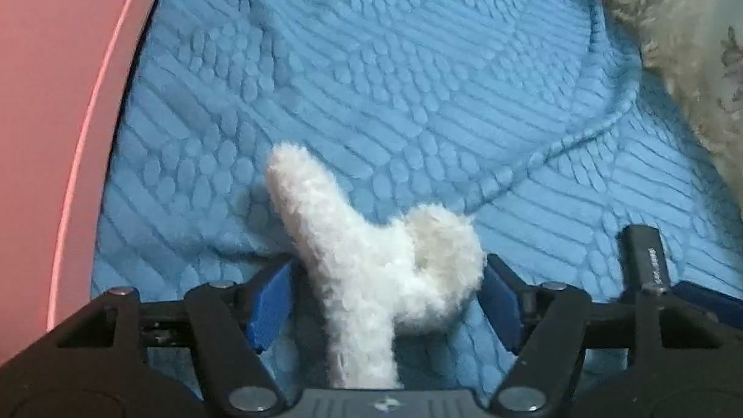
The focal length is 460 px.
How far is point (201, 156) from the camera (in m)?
0.194
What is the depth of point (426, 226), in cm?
14.8
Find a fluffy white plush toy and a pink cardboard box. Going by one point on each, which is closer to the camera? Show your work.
Fluffy white plush toy: at (377, 262), depth ≈ 13.7 cm
Pink cardboard box: at (12, 80), depth ≈ 9.6 cm
Depths: 9.6 < 13.7
Closer: pink cardboard box
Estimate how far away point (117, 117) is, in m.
0.200
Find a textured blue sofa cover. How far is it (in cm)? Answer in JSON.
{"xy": [390, 19], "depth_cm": 28.3}
